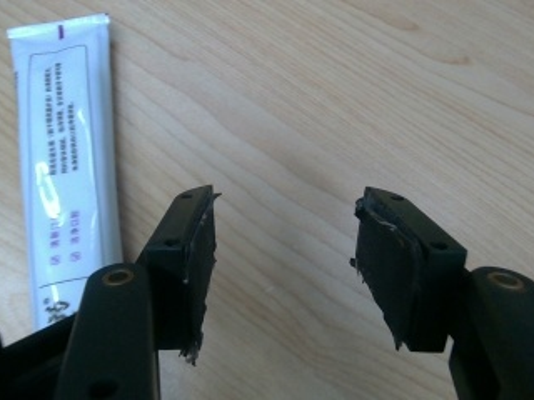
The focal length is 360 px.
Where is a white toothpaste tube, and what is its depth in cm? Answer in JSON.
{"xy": [59, 49], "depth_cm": 16.0}
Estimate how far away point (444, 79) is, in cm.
19.1
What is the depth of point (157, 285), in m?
0.07
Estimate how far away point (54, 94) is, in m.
0.15
